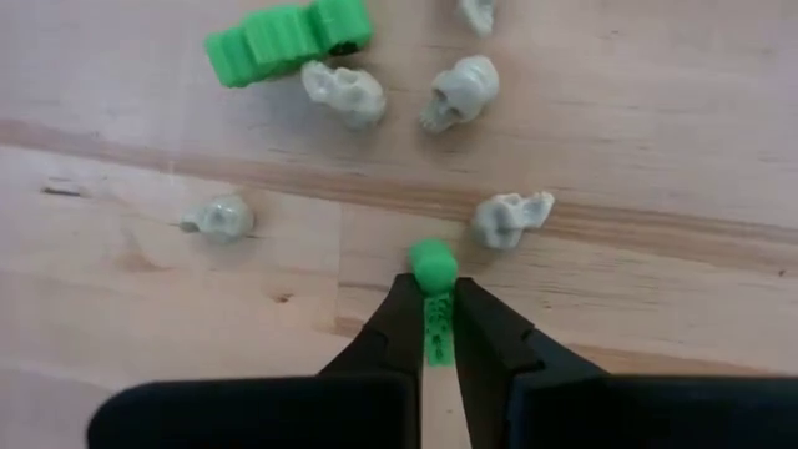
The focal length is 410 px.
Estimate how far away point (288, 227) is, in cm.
11.2
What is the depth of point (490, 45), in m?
0.089
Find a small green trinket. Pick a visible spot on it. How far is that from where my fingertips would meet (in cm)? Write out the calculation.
Where the fingertips would meet: pixel (445, 293), depth ~ 10.9 cm
Small green trinket: pixel (434, 265), depth ~ 10.1 cm
Forward = object depth - fingertip depth = 10.1 - 10.9 = -0.8 cm
Right of the fingertips ~ -0.4 cm
Down from the fingertips ~ -0.8 cm
Straight-line distance = sqrt(forward**2 + right**2 + down**2) = sqrt((-0.8)**2 + (-0.4)**2 + (-0.8)**2) = 1.2 cm
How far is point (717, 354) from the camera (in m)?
0.111
